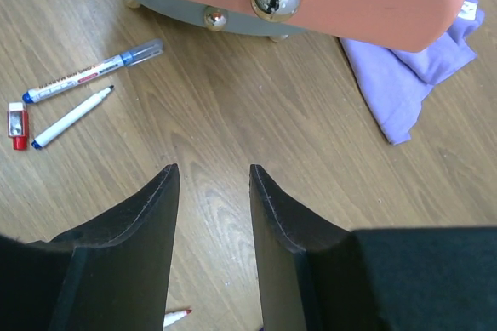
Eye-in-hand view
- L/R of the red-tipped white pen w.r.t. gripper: Left
